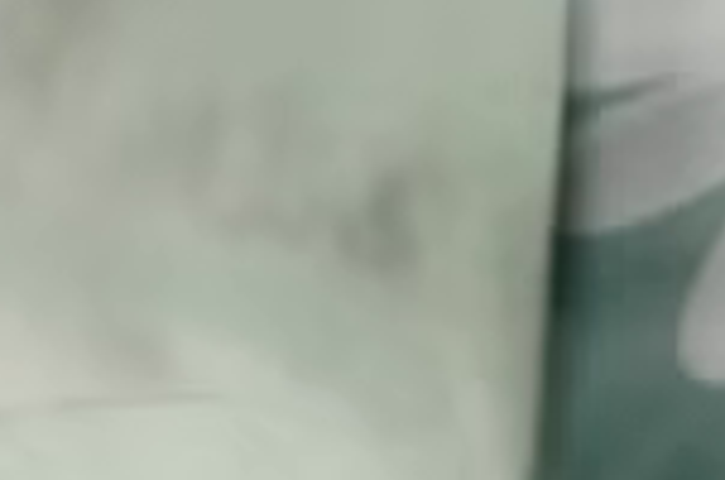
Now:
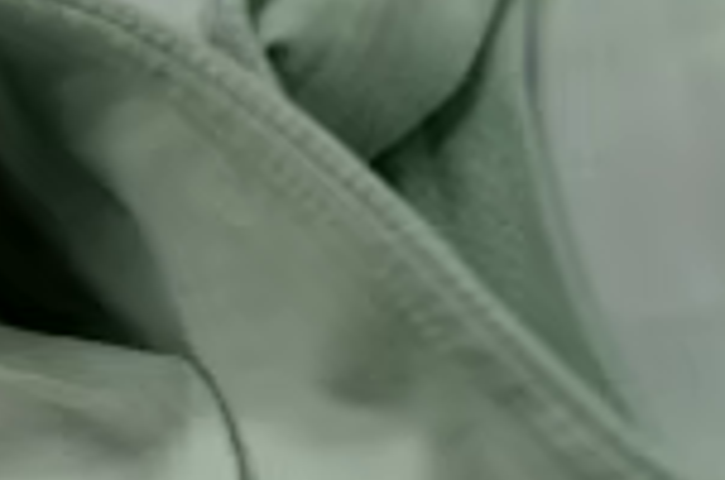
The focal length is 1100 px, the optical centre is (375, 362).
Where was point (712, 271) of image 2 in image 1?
out of view
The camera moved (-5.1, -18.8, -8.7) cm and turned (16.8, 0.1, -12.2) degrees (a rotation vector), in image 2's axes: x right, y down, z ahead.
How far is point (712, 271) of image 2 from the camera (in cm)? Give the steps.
Same point in image 1: out of view, so can't triangulate
Estimated depth ~ 17.2 cm
